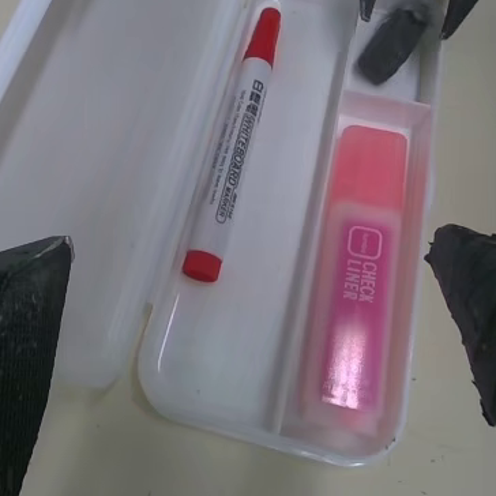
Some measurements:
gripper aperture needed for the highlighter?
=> 1.1in.
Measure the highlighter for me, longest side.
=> 4.4in.
